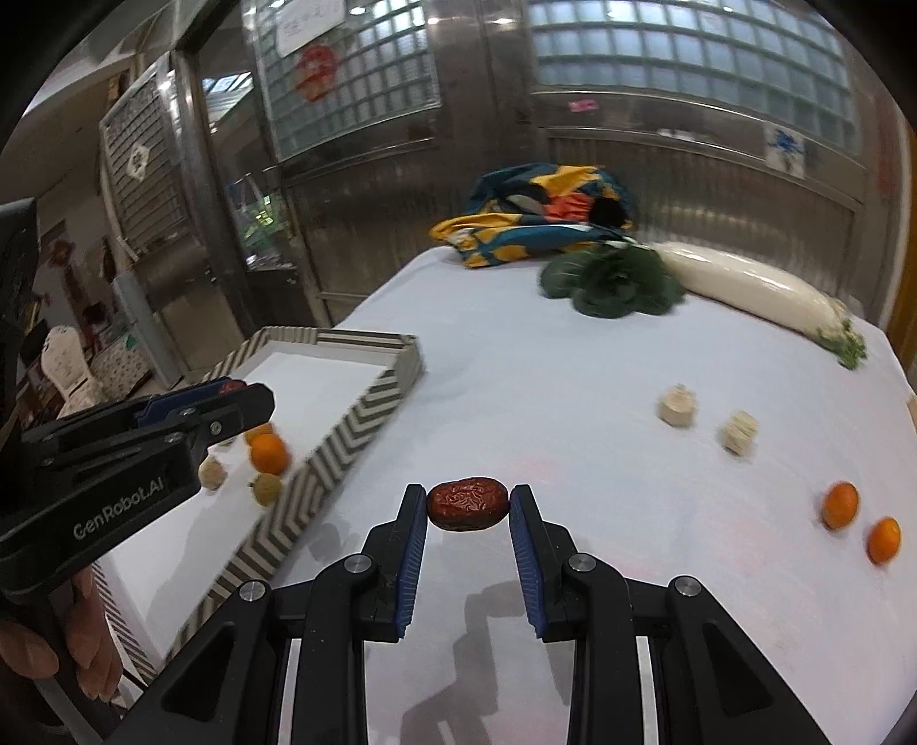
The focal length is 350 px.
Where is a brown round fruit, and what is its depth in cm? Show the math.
Location: (475, 502)
Endpoints: (465, 478), (470, 530)
Size in the image = √((470 − 465)² + (530 − 478)²) = 52 px
Physical size ≈ 1.8 cm
Depth = focal length × physical size ÷ size in the image = 350 × 1.8 ÷ 52 = 12.1 cm
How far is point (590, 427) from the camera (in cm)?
24.0
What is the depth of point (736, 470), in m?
0.19
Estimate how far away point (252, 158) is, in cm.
112.4
